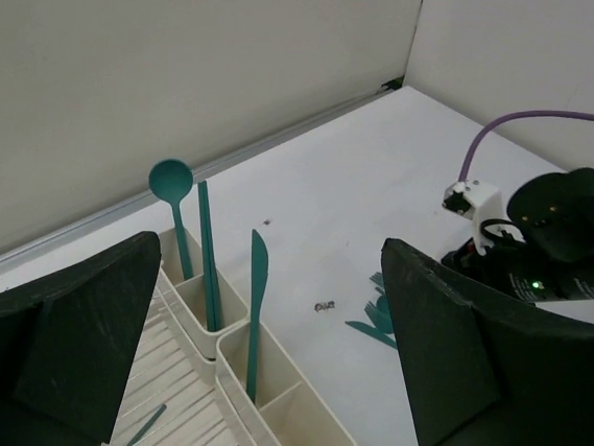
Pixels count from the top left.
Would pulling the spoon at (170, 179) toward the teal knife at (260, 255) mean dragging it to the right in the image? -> yes
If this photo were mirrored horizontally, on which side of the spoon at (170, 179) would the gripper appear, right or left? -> left
